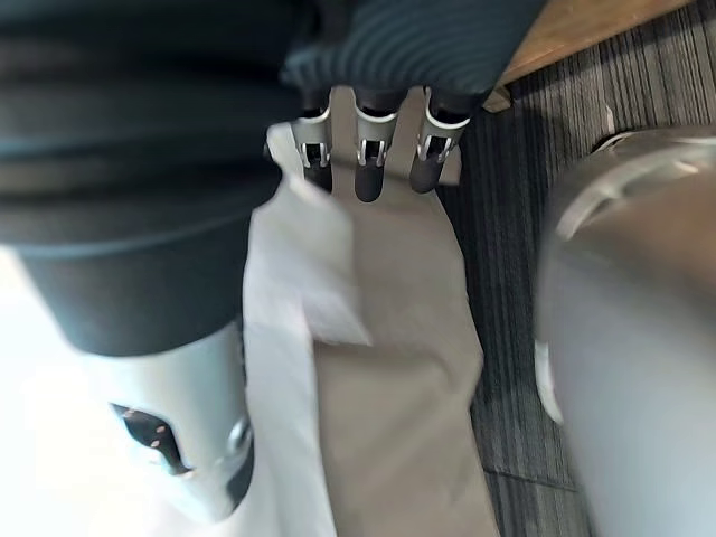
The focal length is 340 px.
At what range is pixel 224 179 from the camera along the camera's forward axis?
2.11 inches

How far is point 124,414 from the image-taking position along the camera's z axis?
66 mm

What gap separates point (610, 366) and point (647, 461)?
0.030 meters

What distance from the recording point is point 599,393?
11.6 centimetres

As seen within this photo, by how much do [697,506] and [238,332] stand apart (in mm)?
133

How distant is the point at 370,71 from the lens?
0.215 feet

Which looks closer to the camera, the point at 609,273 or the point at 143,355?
the point at 143,355

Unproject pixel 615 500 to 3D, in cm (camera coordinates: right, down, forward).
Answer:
(8.5, 7.0, 10.6)

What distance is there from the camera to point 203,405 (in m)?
0.070

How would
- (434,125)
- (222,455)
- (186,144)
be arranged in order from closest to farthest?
(186,144)
(222,455)
(434,125)

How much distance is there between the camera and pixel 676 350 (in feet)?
0.331

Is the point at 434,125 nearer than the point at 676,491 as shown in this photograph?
No

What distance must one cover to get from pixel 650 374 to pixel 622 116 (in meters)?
0.496

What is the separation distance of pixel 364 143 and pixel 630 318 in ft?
0.484

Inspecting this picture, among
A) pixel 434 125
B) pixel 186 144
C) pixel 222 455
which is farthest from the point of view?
pixel 434 125

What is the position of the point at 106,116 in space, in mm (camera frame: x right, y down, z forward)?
(-30, -20, 42)

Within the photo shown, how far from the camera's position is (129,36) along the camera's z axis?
42 mm

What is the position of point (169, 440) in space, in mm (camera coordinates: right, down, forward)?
(-37, 33, 70)

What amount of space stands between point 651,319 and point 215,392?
180mm

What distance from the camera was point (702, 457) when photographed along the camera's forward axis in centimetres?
9.1

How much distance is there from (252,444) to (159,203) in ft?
0.230

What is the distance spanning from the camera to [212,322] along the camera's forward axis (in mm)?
65
